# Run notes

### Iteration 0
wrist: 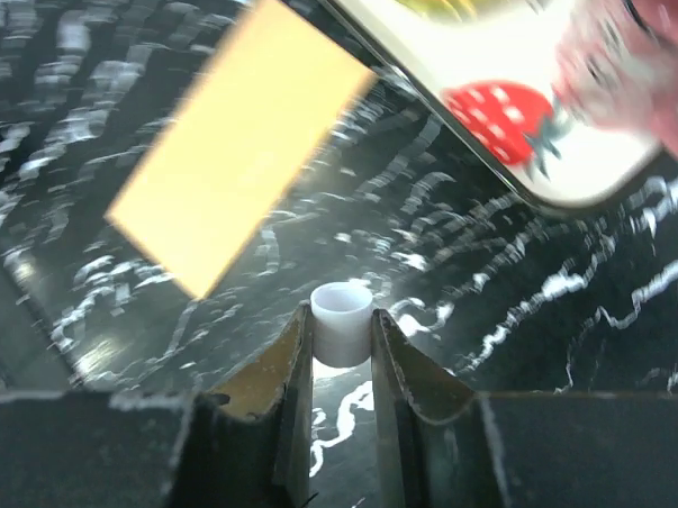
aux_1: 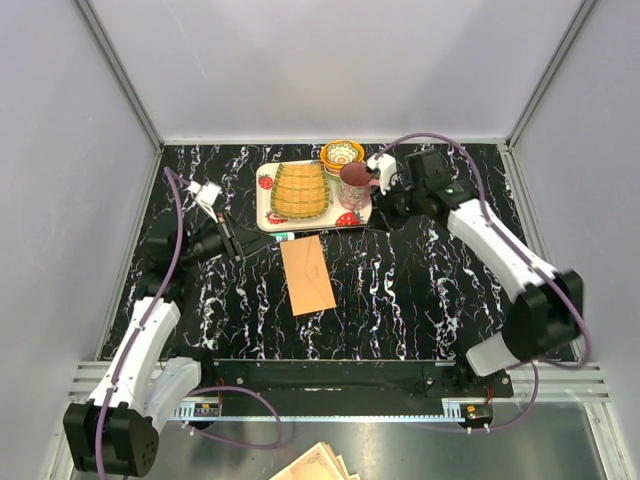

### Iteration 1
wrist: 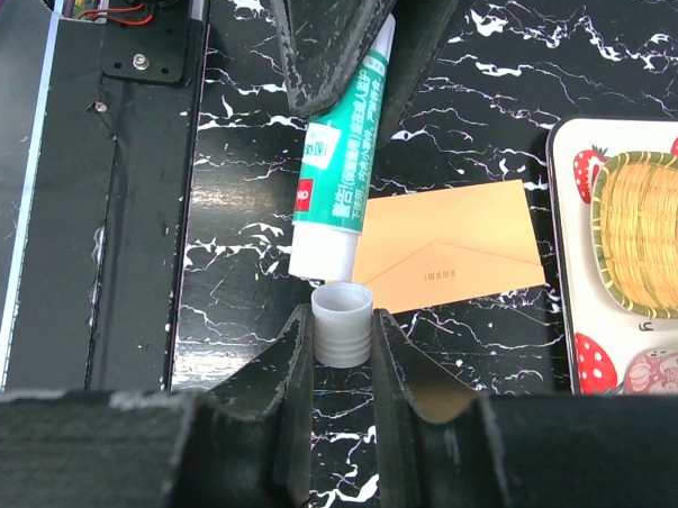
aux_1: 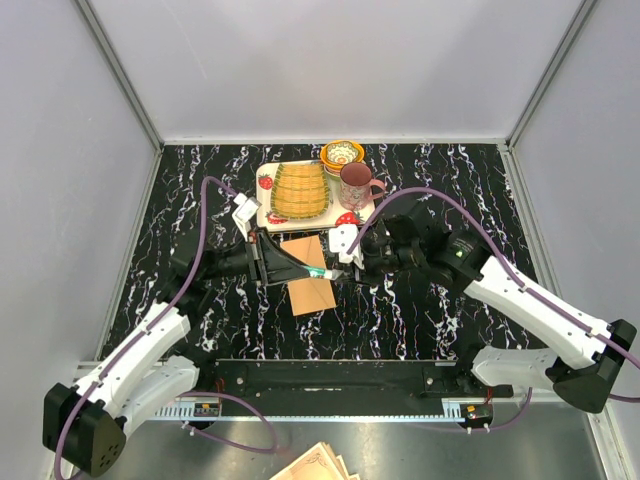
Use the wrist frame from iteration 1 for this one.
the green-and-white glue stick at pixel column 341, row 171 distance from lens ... 4.4 inches.
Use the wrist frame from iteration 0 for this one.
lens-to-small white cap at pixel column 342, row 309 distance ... 5.4 inches.
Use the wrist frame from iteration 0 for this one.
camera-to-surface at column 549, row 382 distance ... 11.7 inches.
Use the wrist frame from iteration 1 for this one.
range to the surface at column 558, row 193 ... 17.4 inches.
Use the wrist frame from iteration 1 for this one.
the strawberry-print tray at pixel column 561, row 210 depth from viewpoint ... 17.6 inches.
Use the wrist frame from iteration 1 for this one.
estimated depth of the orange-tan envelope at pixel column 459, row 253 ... 16.7 inches.
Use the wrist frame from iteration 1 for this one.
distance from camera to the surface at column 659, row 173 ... 17.5 inches.
